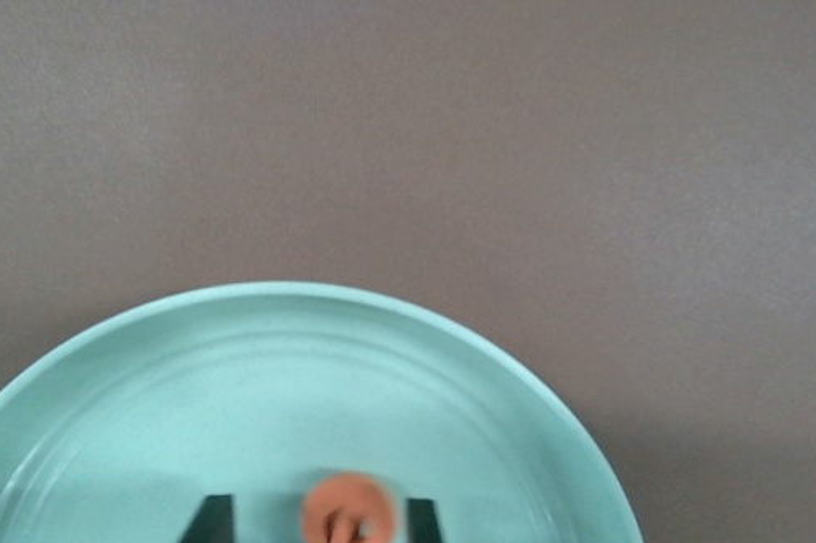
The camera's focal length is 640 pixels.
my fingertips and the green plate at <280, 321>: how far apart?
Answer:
Estimated at 57 millimeters.
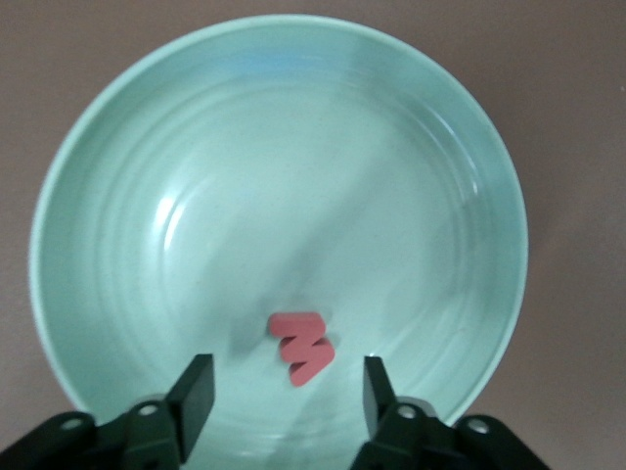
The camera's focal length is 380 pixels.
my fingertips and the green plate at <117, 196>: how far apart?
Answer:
Estimated at 102 millimeters.
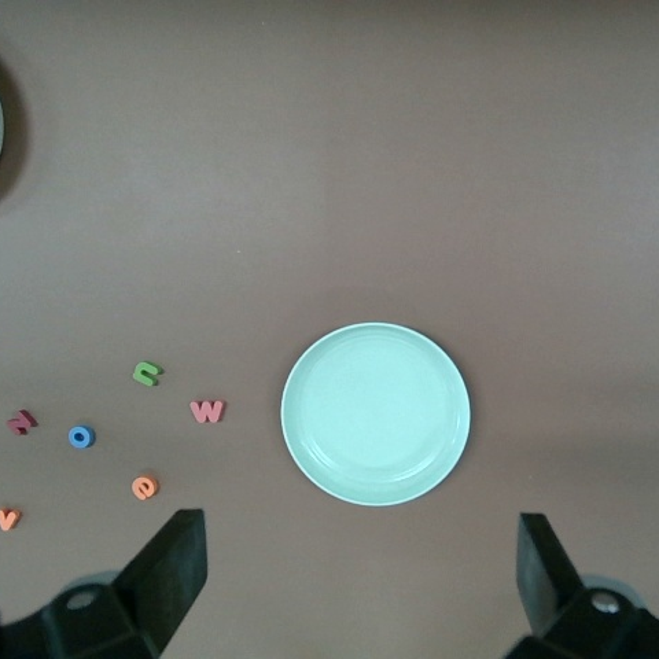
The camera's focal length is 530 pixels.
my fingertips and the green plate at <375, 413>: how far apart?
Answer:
Estimated at 412 millimeters.
